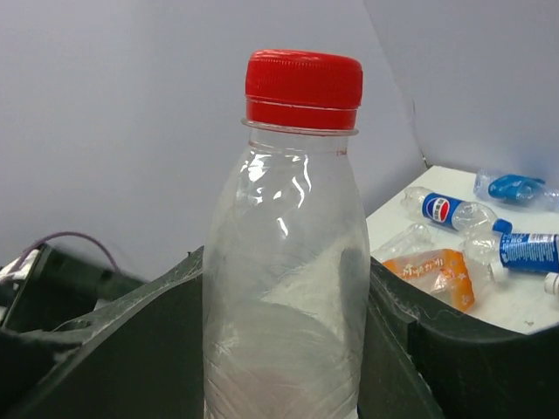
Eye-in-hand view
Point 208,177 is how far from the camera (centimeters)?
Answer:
78.1
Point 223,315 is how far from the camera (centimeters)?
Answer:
10.5
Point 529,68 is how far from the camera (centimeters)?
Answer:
59.9
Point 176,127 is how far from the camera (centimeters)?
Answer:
73.1
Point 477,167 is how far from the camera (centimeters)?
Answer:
83.8
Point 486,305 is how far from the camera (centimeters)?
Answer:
56.7
